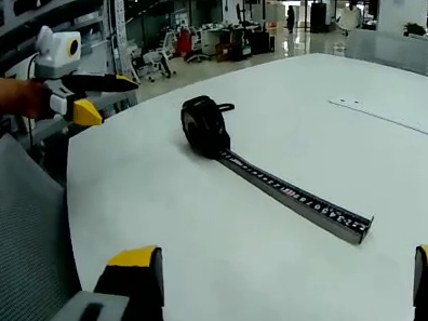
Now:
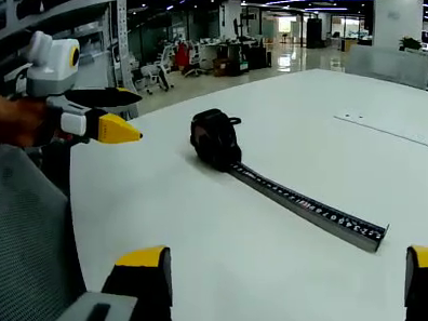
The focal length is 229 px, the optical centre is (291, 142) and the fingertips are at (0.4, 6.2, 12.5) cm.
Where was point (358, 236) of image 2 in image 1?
[341, 227]
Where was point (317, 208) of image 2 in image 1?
[301, 196]
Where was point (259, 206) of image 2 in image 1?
[246, 195]
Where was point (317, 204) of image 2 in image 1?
[301, 193]
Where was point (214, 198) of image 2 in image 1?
[202, 187]
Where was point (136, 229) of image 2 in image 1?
[129, 222]
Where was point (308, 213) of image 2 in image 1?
[293, 202]
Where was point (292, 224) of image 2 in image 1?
[277, 213]
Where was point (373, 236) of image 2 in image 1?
[357, 227]
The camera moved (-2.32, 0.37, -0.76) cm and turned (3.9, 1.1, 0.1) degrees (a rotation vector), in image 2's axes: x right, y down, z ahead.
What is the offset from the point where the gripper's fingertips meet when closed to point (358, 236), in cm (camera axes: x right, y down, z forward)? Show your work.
Match in image 1: (341, 227)
Lens distortion: too large to triangulate
Depth by eye ≈ 21.8 cm
Right of the camera ≈ 7.0 cm
Down from the camera ≈ 9.8 cm
Offset = (right, down, depth) - fingertips = (7.0, 9.8, 21.8) - (0.4, 6.2, 12.5) = (6.6, 3.6, 9.3) cm
Between the fingers? no
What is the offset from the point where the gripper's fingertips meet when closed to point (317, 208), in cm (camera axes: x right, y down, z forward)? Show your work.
Match in image 1: (301, 196)
Lens distortion: small
Without the rotation = (301, 196) rotated by (-3.9, -1.1, -0.1) degrees = (297, 213)
Parallax in x = 297 - 317 = -20 px
Pixels from centre = 297 - 291 = 6 px
Depth = (focal length × move right - pixels from centre × move ahead) / parallax = (229 × (-2.32) - 6 × (-0.76)) / (-20) = (-531.28 - (-4.56)) / (-20) = -526.72 / (-20) = 26.3 cm
Right of the camera ≈ 3.0 cm
Down from the camera ≈ 7.8 cm
Offset = (right, down, depth) - fingertips = (3.0, 7.8, 26.3) - (0.4, 6.2, 12.5) = (2.6, 1.6, 13.8) cm
Between the fingers? no
